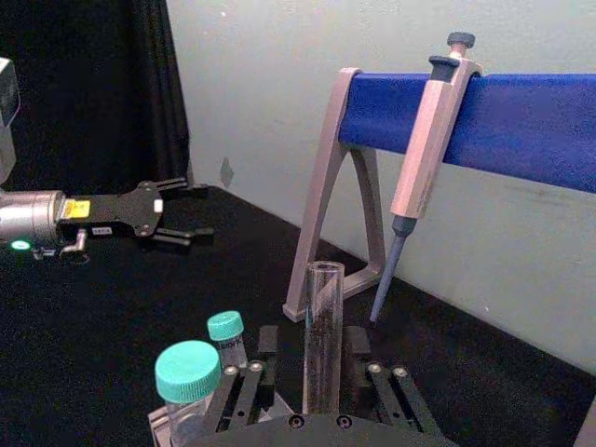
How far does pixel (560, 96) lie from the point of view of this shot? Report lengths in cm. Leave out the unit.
22.7

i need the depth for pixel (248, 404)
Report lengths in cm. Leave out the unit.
11.7

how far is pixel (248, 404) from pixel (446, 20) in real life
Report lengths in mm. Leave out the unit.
415

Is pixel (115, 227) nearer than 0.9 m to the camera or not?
yes

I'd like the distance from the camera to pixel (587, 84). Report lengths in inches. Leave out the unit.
8.5

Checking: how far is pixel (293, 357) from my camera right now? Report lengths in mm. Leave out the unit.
379

